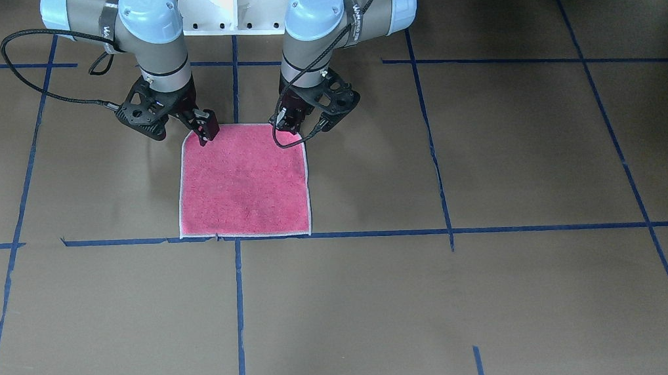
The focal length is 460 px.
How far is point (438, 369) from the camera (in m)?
0.753
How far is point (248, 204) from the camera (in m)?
0.859
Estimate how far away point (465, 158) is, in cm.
92.4
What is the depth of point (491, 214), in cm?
87.5
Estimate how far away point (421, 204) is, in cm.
88.0
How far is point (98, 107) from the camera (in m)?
0.930
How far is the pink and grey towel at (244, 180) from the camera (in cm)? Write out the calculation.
Endpoints: (180, 182), (308, 177)
Actual size ≈ 24.9 cm
Apparent size = √((308 - 180)² + (182 - 177)²) = 128 px
Distance from the camera = focal length · actual size / apparent size = 460 · 24.9 / 128 = 89.5 cm
